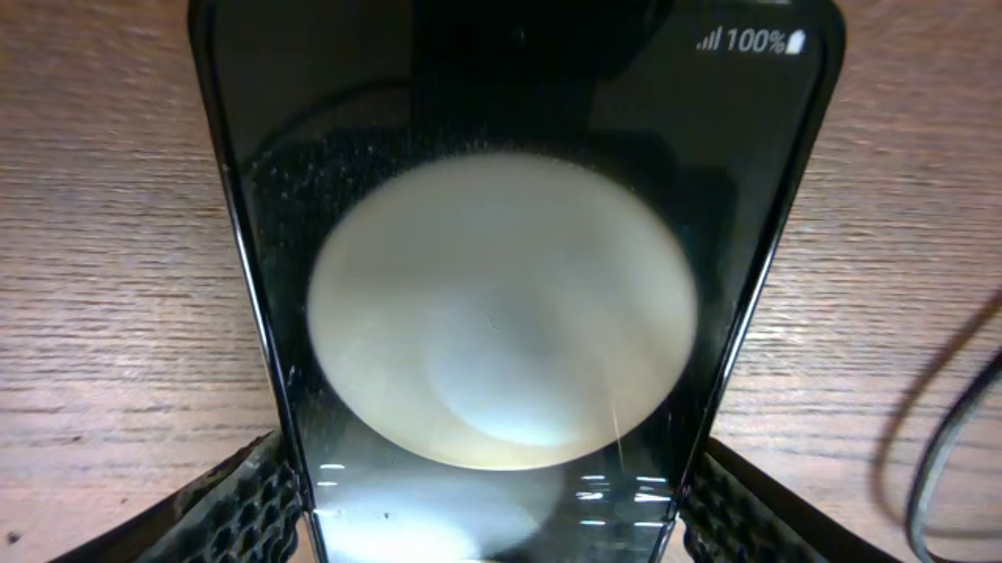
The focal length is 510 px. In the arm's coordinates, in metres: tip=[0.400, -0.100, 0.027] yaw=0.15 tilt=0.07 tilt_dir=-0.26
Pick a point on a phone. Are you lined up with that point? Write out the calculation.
Phone: pixel (666, 93)
Where the gripper would land: (496, 461)
Gap right in the picture ≈ 0.020 m
Gap up in the picture ≈ 0.066 m
Picture right, in the arm's axes = (cos(yaw), sin(yaw)) = (cos(0.15), sin(0.15)) = (0.989, 0.149)
Picture up, in the arm's axes = (-sin(yaw), cos(yaw)) = (-0.149, 0.989)
Move = gap right × picture right + gap up × picture up = 0.020 × (0.989, 0.149) + 0.066 × (-0.149, 0.989) = (0.010, 0.068) m
Goal = tip + move = (0.400, -0.100) + (0.010, 0.068) = (0.410, -0.032) m
Length of the move = √(0.010² + 0.068²) = 0.069 m
Lined up (within 0.02 m)? 0.069 ≥ 0.02, so no
